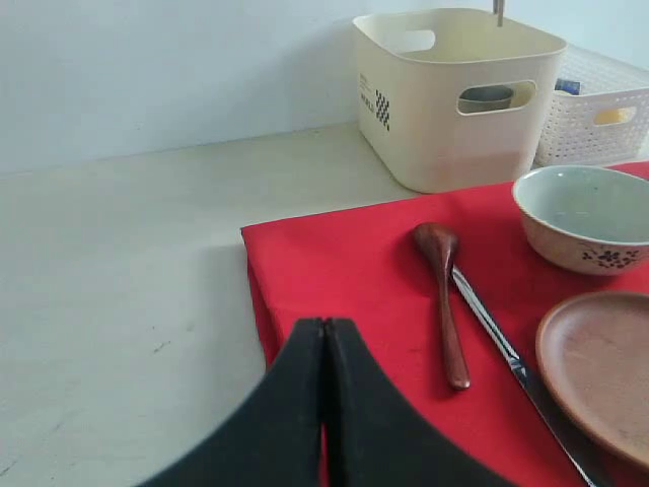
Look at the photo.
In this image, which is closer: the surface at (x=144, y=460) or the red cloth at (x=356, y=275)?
surface at (x=144, y=460)
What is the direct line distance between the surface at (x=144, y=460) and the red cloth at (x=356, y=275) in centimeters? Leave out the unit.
20.2
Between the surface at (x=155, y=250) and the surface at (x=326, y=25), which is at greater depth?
surface at (x=326, y=25)
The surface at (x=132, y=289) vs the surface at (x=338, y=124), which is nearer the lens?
surface at (x=132, y=289)
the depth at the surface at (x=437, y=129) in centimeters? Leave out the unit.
48.5
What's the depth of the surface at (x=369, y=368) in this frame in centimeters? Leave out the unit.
9.1
